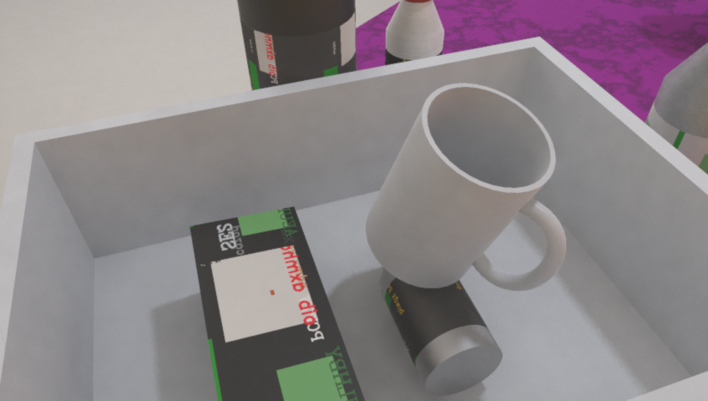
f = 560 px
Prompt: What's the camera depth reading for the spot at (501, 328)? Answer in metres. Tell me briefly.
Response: The scene depth at the spot at (501, 328) is 0.394 m.

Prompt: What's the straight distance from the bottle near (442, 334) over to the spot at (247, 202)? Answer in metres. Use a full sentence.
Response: As the crow flies, the bottle near (442, 334) to the spot at (247, 202) is 0.205 m.

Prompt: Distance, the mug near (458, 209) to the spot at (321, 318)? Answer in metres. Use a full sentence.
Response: The distance separating the mug near (458, 209) and the spot at (321, 318) is roughly 0.103 m.

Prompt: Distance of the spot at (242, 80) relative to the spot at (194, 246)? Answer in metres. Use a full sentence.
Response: The direct distance between the spot at (194, 246) and the spot at (242, 80) works out to 2.106 m.

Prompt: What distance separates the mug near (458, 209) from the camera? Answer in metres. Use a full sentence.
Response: The mug near (458, 209) has a depth from the camera of 0.287 m.

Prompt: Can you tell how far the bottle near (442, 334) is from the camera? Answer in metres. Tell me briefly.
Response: The bottle near (442, 334) sits 0.333 m from the camera.

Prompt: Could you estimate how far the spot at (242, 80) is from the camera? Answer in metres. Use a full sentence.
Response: The spot at (242, 80) has a depth from the camera of 2.363 m.

